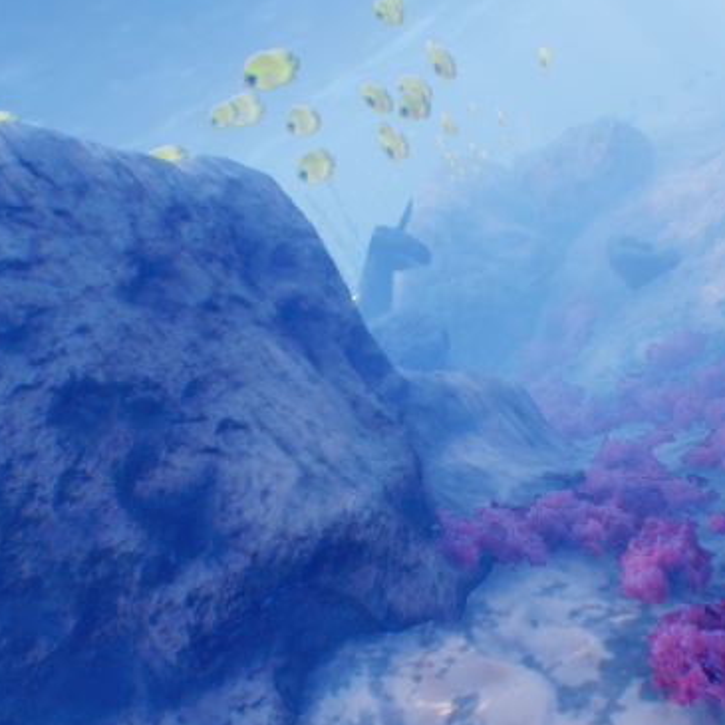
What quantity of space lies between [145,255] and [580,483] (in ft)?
20.9

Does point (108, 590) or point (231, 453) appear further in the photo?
point (231, 453)

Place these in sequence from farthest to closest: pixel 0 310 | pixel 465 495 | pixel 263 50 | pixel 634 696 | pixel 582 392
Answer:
pixel 263 50 → pixel 582 392 → pixel 465 495 → pixel 0 310 → pixel 634 696

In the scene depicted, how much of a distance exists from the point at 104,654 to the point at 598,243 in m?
20.7

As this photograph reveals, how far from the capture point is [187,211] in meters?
8.18

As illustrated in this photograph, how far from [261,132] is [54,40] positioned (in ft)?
78.1

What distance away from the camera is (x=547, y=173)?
2672cm

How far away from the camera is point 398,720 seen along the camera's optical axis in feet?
19.4

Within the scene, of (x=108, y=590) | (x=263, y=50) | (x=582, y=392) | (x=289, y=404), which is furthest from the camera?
(x=263, y=50)

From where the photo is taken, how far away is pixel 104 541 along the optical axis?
21.3 feet

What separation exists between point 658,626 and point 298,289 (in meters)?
6.63

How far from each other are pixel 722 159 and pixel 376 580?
19015 millimetres

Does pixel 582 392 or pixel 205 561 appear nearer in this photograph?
pixel 205 561

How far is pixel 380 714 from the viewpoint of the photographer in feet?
20.0

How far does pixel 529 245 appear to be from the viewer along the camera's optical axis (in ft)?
79.5

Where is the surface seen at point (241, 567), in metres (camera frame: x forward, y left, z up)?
(6.65, 1.22, -2.15)

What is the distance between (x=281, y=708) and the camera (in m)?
6.48

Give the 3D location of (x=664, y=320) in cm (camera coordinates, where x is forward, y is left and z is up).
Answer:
(1675, -837, 114)

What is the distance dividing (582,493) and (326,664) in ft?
13.8

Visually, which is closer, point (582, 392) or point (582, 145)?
point (582, 392)

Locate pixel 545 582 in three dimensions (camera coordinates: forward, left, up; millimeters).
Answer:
(6969, -2148, -2600)

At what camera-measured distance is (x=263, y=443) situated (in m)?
7.33

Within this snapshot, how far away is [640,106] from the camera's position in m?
54.3
